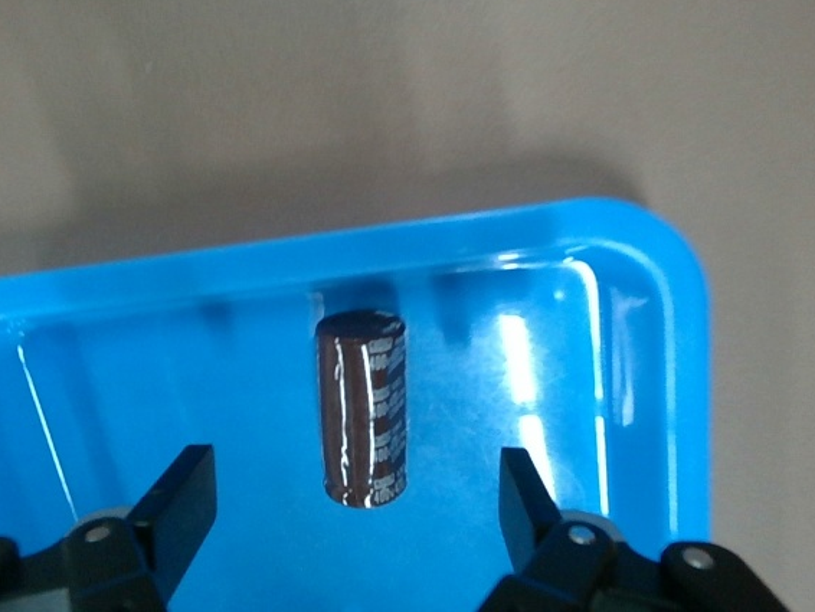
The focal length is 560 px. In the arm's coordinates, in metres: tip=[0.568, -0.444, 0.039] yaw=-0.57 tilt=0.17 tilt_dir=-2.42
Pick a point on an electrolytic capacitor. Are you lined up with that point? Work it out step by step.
Electrolytic capacitor: pixel (362, 409)
Going straight down, the gripper lands at: (362, 451)
Error right in the image ≈ 0.000 m
Error up in the image ≈ 0.015 m
Image right, in the arm's axes = (cos(yaw), sin(yaw)) = (cos(-0.57), sin(-0.57)) = (0.842, -0.540)
Image up, in the arm's axes = (-sin(yaw), cos(yaw)) = (0.540, 0.842)
Move = error right * image right + error up * image up = 0.000 * (0.842, -0.540) + 0.015 * (0.540, 0.842) = (0.008, 0.013) m
Goal = tip + move = (0.568, -0.444) + (0.008, 0.013) = (0.576, -0.431) m
Length of the move = sqrt(0.008^2 + 0.013^2) = 0.015 m
Lined up (within 0.02 m)? 0.015 < 0.02, so yes
